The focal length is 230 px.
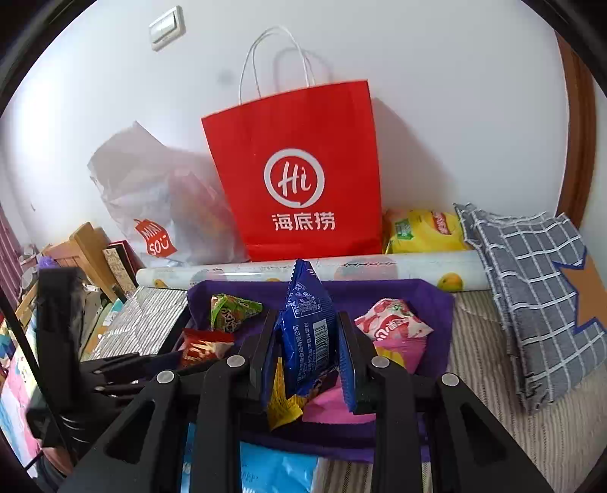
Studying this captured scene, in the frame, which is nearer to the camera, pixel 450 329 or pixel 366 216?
pixel 450 329

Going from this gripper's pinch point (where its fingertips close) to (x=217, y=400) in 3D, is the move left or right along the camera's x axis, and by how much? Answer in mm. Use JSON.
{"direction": "left", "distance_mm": 29}

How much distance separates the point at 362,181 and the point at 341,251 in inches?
4.49

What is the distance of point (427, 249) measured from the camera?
315mm

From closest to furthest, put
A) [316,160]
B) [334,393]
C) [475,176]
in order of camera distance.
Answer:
1. [334,393]
2. [316,160]
3. [475,176]

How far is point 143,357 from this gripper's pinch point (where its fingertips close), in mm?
169

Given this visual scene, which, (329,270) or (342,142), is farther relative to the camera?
(329,270)

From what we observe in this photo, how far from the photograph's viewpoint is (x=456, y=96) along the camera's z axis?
25.2cm

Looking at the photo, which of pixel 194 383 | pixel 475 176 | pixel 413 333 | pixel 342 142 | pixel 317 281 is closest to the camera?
pixel 194 383

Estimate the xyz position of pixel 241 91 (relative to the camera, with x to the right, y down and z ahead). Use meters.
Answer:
(-0.115, -0.285, 0.313)

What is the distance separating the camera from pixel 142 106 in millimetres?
337

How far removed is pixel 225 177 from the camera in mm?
316

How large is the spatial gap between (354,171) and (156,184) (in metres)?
0.30

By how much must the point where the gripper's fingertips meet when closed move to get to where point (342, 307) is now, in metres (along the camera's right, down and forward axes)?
(0.044, 0.028, 0.170)

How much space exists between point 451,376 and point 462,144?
1.297 feet

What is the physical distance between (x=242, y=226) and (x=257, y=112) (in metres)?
0.18

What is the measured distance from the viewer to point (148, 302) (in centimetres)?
38.9

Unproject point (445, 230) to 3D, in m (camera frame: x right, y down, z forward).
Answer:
(0.225, -0.046, 0.335)

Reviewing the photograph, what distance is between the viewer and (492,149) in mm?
286

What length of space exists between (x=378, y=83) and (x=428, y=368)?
0.39 metres

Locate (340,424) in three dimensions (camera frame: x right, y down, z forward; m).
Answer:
(0.030, 0.156, 0.178)

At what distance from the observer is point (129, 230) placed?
1.224 feet

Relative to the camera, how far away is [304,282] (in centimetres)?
11.5

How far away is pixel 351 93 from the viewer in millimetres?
208

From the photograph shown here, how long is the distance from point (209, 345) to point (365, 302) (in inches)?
7.67

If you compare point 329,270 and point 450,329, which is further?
point 329,270

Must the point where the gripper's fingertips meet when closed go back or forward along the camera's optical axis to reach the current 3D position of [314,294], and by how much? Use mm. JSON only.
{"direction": "back", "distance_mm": 19}
